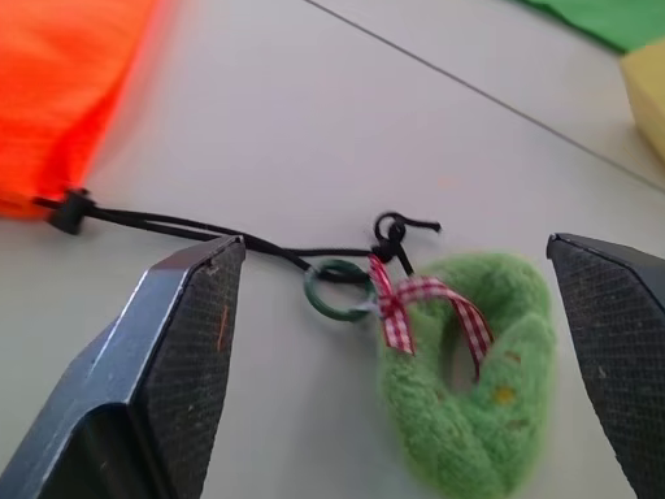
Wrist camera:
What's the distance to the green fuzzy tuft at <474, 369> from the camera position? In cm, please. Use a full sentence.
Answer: Looking through the camera, the green fuzzy tuft at <474, 369> is about 14.3 centimetres away.
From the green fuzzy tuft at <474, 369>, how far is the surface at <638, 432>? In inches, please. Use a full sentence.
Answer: The vector from the green fuzzy tuft at <474, 369> to the surface at <638, 432> has a length of 2.8 inches.
